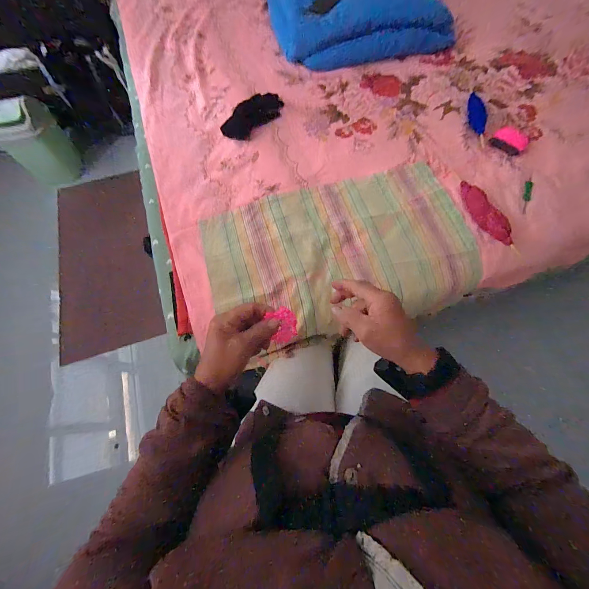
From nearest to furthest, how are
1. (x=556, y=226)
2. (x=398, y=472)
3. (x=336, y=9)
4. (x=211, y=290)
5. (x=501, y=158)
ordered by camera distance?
(x=398, y=472), (x=211, y=290), (x=556, y=226), (x=501, y=158), (x=336, y=9)

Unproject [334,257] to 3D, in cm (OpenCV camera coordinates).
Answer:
(8.9, -8.2, 62.1)

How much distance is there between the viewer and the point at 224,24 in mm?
1063

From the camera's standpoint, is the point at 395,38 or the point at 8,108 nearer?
the point at 395,38

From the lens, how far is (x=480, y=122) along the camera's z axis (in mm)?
810

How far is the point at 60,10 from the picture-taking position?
1.222m

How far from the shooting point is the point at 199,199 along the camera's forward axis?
70.3 centimetres

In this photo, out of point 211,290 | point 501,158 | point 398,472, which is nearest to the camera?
point 398,472

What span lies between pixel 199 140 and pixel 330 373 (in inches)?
29.11

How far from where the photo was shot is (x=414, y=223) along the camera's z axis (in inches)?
25.90

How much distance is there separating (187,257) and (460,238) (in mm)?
624

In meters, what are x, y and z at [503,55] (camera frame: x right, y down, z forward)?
(0.738, -0.844, 0.983)

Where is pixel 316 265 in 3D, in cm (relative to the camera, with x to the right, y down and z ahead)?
(4.8, -6.3, 60.6)

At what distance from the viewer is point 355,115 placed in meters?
0.841

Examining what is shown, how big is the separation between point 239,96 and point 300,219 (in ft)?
1.703

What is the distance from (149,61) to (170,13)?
0.311 metres

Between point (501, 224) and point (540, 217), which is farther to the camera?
point (540, 217)

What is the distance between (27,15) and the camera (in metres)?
1.183

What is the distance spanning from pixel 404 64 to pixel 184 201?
898 mm

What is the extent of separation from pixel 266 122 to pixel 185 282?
0.547 meters

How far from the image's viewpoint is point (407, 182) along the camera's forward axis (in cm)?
71.9

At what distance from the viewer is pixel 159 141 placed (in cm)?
82.1

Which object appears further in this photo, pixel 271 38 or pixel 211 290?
pixel 271 38
